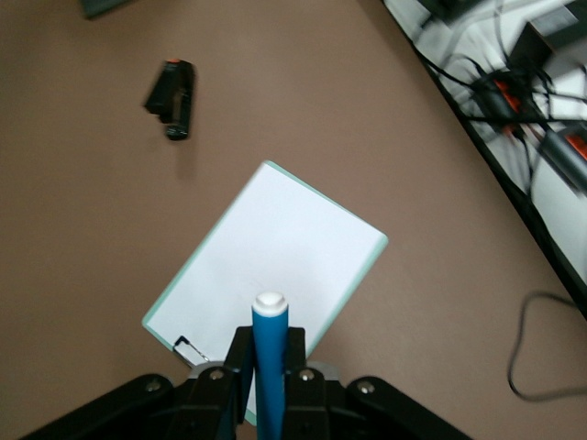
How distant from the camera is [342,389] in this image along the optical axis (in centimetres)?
11.7

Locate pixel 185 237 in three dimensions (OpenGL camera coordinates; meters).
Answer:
(-0.168, -0.025, -0.542)

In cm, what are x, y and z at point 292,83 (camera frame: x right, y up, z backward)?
(-0.6, 23.0, -59.1)

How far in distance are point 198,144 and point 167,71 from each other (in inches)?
4.79

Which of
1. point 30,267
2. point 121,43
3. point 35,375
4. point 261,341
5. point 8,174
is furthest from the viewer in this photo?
point 121,43

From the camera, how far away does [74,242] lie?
566 mm

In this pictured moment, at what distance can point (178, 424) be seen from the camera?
8.9 cm

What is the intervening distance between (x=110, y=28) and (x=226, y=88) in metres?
0.29

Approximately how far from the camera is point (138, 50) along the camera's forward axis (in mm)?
656

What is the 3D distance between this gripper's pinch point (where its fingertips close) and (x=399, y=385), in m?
0.35

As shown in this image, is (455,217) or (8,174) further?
(8,174)

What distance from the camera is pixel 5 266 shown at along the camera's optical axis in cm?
57.1

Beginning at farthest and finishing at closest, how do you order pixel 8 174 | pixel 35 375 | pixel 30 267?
1. pixel 8 174
2. pixel 30 267
3. pixel 35 375

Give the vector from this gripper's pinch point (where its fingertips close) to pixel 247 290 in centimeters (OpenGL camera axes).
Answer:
(-5.8, -3.8, -34.2)

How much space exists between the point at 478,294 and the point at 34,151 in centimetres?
75.7

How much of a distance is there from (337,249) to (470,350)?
0.698 ft

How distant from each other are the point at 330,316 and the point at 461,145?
1.036ft

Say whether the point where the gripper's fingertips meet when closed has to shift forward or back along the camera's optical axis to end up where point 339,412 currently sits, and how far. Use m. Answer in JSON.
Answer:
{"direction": "back", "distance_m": 0.056}

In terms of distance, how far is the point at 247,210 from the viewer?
539mm

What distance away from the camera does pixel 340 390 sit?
117mm

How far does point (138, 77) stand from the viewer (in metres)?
0.64

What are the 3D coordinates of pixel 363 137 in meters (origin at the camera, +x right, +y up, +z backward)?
(0.105, 0.131, -0.548)

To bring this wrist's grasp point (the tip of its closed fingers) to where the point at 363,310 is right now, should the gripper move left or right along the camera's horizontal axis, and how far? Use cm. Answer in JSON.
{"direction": "right", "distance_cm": 10.2}

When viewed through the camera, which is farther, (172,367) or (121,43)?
(121,43)

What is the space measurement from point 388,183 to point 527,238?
7.85 inches

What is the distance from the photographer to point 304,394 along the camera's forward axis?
108mm

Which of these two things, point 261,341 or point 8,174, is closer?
point 261,341
